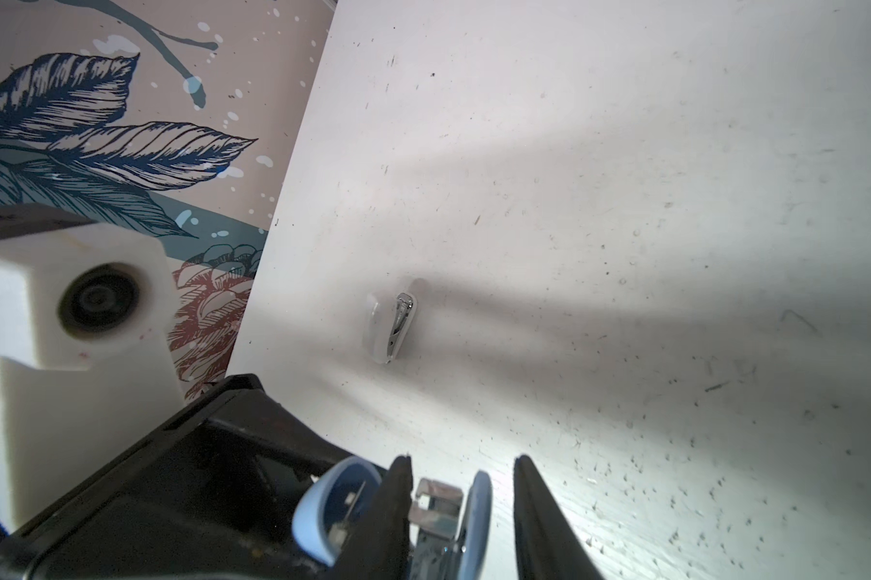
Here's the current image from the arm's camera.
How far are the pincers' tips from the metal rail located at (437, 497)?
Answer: 1.6 centimeters
